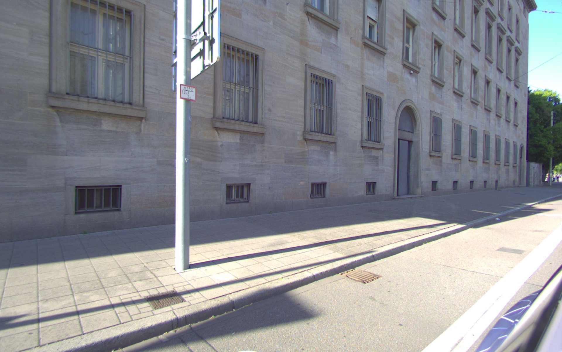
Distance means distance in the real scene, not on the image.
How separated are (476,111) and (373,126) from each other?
13.0 m

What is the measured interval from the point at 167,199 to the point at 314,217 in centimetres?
393

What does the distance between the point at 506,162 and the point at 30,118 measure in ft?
109

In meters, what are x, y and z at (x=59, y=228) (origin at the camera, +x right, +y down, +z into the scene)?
(-4.09, 1.02, 5.46)

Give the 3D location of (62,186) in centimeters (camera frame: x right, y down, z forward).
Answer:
(-407, 25, 551)

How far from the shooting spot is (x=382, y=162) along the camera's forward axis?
42.4 ft

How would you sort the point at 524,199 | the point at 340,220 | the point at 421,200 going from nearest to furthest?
the point at 340,220 → the point at 421,200 → the point at 524,199

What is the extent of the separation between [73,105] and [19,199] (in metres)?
1.85

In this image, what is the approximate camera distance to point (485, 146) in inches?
886

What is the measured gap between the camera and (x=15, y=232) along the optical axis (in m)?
5.08

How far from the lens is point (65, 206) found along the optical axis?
5.55 metres

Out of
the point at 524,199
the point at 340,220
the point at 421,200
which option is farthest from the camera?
the point at 524,199

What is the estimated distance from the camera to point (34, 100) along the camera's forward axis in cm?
523

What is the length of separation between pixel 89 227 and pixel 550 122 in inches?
2403

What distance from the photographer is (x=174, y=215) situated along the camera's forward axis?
22.6ft

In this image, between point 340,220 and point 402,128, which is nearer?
point 340,220

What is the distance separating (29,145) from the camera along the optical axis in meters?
5.21

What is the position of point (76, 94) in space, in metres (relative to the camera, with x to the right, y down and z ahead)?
(-3.94, -1.47, 5.70)

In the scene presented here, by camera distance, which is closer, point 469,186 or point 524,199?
point 524,199

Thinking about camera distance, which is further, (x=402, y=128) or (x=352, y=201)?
(x=402, y=128)

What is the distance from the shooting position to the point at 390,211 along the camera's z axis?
391 inches

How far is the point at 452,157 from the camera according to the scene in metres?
18.3

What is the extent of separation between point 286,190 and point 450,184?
45.1 feet
